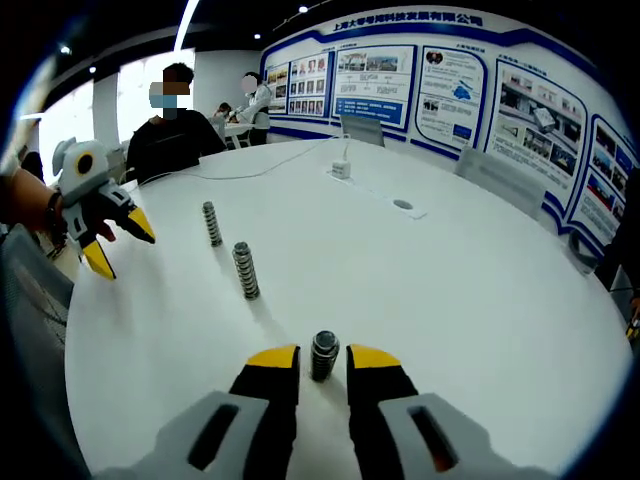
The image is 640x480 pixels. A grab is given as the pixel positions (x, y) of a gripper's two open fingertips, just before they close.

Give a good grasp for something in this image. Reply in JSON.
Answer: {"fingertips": [[293, 356], [352, 367]]}

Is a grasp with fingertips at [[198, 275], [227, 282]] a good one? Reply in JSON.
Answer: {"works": false, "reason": "finger_hits_object"}

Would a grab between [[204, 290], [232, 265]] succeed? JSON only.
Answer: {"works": false, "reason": "slips"}

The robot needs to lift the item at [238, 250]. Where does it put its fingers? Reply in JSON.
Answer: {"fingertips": [[226, 278], [267, 269]]}

